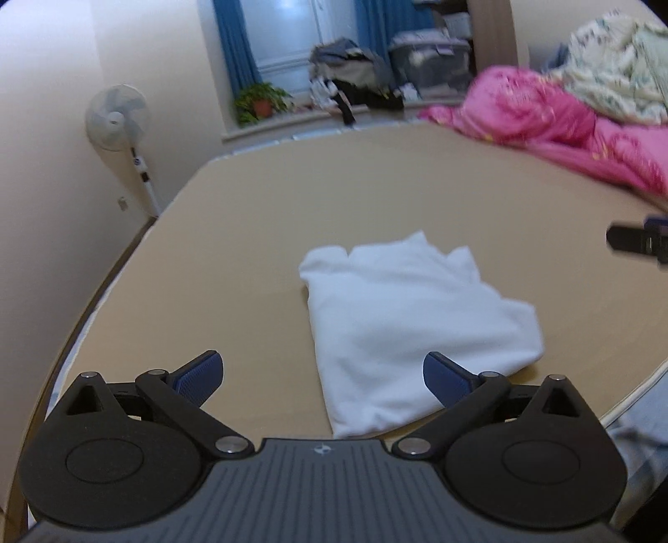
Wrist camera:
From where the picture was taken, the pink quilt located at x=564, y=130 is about 32 in away.
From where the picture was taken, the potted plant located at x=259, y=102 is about 83 in away.
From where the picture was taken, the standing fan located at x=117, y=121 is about 55 in away.
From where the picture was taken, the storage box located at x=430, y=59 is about 69 in away.
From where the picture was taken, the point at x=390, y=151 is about 41 in away.
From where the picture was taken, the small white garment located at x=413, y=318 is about 13 in away.
